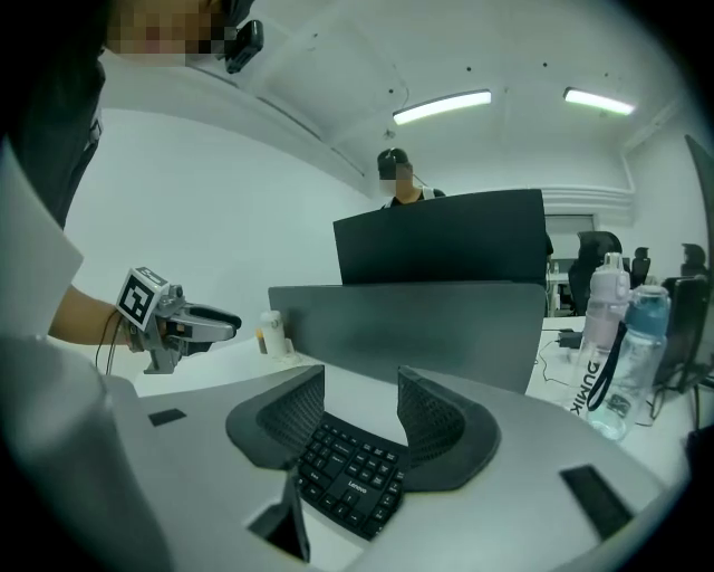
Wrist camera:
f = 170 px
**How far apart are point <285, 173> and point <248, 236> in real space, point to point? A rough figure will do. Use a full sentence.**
Measured in 3D, the distance from point <285, 173> to point <248, 236> is 0.9 m.

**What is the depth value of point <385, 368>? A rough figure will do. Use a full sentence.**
The camera is separated from point <385, 368> by 0.4 m.

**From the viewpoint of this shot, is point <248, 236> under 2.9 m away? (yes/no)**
Yes

